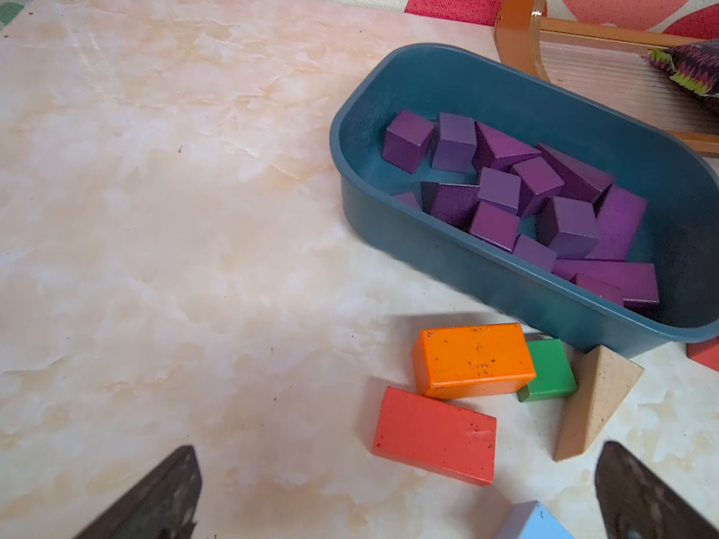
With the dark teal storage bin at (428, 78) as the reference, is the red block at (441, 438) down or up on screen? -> Down.
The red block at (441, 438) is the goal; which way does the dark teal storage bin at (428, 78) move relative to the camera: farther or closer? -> Closer.
